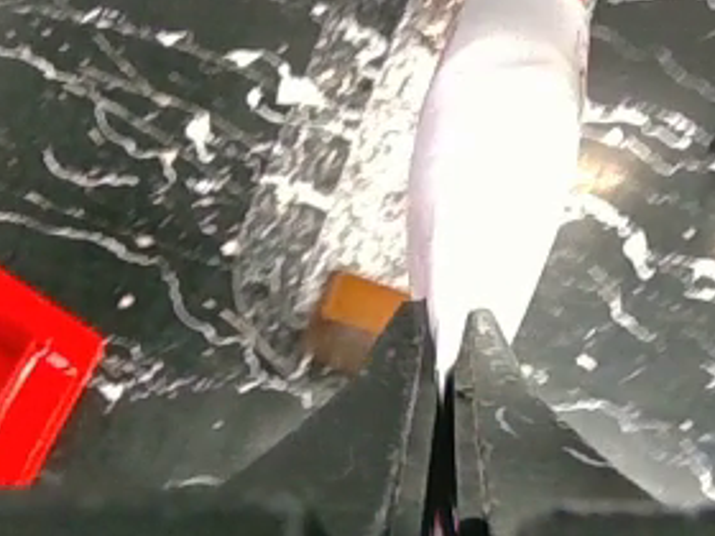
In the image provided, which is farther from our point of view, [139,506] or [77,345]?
[77,345]

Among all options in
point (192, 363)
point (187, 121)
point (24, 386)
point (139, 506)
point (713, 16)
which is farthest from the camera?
point (713, 16)

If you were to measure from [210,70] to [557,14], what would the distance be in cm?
28.1

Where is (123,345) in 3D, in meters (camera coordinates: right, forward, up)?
(-0.094, 0.421, -0.031)

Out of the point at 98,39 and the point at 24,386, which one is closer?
the point at 24,386

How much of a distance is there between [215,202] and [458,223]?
30.4 centimetres

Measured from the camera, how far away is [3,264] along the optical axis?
0.422 metres

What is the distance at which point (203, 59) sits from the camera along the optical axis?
45.9cm

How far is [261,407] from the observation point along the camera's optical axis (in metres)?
0.423

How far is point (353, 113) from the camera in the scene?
465 millimetres

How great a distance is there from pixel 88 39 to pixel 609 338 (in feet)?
0.893

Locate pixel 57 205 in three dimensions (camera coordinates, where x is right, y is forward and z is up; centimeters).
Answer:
(-12.5, 43.2, 2.7)

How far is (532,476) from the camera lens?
3.29 inches

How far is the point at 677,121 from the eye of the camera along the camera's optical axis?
0.491 m

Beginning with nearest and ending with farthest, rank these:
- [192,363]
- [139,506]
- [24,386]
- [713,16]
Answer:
[139,506] → [24,386] → [192,363] → [713,16]

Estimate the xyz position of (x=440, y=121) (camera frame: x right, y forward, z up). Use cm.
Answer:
(1.4, 16.9, 2.5)

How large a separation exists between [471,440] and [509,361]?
0.083 ft

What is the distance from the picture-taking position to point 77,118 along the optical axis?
0.443 meters

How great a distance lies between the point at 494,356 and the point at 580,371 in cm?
34.2

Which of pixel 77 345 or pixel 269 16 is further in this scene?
pixel 269 16

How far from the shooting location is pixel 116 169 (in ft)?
1.444

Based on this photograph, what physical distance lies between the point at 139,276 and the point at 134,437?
0.217 ft

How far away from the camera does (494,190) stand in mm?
155
